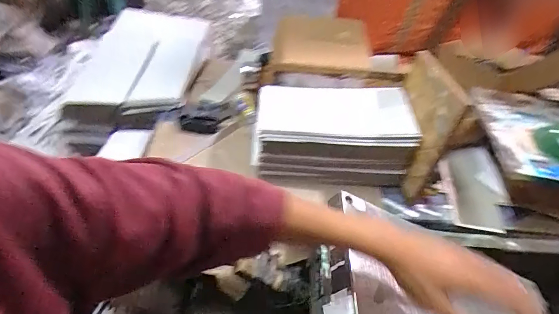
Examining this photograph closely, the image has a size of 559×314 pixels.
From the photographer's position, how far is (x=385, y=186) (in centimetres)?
81.9

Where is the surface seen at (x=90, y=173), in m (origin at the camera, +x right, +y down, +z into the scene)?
(-0.154, 0.014, 0.268)

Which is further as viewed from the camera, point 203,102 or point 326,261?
point 203,102

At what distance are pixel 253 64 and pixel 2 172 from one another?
3.105ft

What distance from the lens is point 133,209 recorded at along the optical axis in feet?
0.95

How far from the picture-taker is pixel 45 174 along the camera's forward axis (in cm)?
23.4

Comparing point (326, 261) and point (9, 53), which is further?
point (9, 53)

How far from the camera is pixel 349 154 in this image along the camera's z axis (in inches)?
30.60

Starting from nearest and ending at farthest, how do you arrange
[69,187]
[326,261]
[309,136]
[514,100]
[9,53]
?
1. [69,187]
2. [326,261]
3. [309,136]
4. [514,100]
5. [9,53]

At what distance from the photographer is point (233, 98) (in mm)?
1039

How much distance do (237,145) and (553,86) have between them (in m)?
1.07

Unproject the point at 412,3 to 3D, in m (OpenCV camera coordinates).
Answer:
(0.913, -1.054, 2.251)

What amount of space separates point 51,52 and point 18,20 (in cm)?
34.2

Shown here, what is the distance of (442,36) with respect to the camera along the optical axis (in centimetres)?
238.4

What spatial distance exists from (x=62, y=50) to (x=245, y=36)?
133.1cm

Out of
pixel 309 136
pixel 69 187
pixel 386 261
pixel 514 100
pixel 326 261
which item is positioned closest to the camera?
pixel 69 187

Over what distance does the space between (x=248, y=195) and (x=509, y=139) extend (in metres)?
0.74

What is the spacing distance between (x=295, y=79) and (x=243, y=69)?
322 millimetres

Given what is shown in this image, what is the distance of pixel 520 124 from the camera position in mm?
846

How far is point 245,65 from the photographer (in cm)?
112.8

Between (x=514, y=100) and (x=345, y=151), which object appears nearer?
(x=345, y=151)

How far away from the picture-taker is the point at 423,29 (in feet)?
7.85

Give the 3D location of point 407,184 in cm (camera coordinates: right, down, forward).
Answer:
(30.0, 6.4, 77.4)
